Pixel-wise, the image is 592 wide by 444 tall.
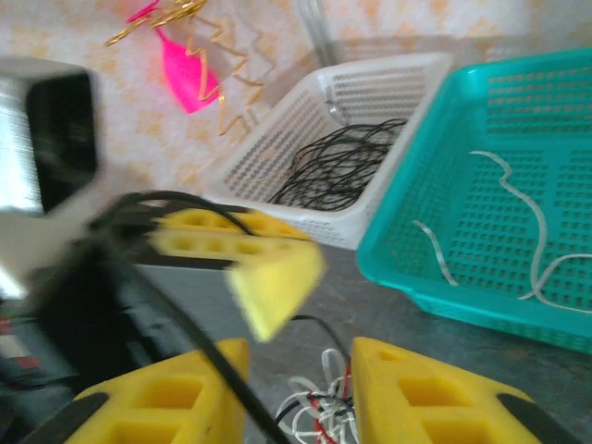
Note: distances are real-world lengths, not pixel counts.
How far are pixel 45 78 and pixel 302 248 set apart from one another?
0.321 ft

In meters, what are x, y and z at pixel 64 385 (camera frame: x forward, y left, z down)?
(0.112, 0.073, 0.052)

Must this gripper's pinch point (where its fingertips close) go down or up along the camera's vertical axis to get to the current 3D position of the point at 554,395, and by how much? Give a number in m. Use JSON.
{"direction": "down", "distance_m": 0.104}

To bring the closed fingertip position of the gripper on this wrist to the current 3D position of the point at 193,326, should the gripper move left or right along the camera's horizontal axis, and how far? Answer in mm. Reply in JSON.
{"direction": "left", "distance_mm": 23}

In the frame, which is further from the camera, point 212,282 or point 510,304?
point 510,304

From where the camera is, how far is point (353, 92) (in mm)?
638

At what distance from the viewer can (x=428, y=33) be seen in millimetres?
597

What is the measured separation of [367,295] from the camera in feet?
1.355

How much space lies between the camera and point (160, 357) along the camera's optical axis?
148mm

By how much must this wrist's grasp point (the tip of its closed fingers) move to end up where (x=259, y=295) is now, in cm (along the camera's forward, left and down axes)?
(3.3, 1.4, -0.9)

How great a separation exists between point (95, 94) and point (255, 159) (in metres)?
0.446

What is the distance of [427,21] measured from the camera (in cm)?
58.3

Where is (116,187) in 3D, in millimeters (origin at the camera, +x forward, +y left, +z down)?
(667, 341, -59)

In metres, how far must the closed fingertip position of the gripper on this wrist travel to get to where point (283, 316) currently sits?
0.042

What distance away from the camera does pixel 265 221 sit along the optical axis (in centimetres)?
15.7

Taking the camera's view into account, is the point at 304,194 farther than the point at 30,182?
Yes

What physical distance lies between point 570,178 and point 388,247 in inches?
9.90

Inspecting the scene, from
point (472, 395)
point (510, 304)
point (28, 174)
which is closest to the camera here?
point (472, 395)

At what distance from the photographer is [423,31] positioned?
60.2 cm

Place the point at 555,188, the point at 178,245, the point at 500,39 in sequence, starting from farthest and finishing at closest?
the point at 500,39 → the point at 555,188 → the point at 178,245

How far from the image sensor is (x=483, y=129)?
0.495 metres

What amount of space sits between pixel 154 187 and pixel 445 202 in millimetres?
538

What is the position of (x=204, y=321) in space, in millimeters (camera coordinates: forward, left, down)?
(130, 34, 37)

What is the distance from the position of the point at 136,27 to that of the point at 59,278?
1.883 feet

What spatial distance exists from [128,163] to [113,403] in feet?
2.238

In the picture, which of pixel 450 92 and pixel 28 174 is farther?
pixel 450 92

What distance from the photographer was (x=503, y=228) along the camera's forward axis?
403mm
